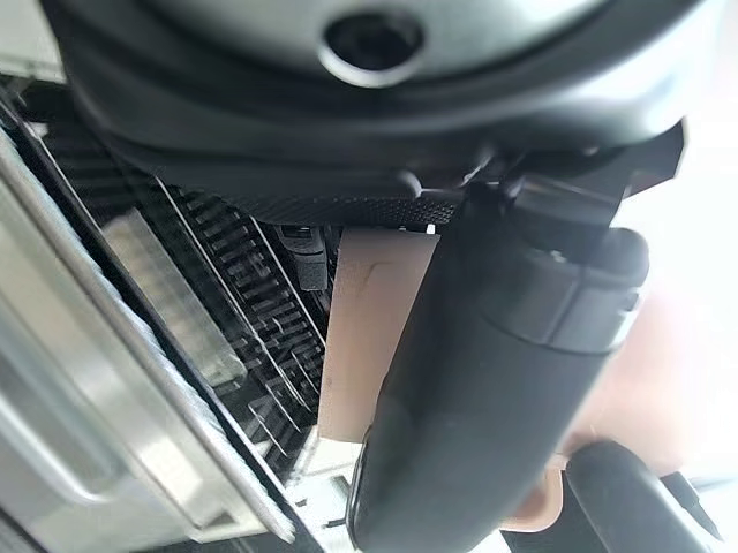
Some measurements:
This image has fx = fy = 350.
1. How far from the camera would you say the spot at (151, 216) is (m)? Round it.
Roughly 0.50 m.
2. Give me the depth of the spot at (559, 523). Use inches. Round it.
Roughly 5 in.
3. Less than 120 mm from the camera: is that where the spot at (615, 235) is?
Yes.
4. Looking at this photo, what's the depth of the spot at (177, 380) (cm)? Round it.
Roughly 21 cm.
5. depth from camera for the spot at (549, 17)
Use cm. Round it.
Roughly 4 cm.
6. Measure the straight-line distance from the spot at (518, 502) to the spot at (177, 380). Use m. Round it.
Roughly 0.20 m.
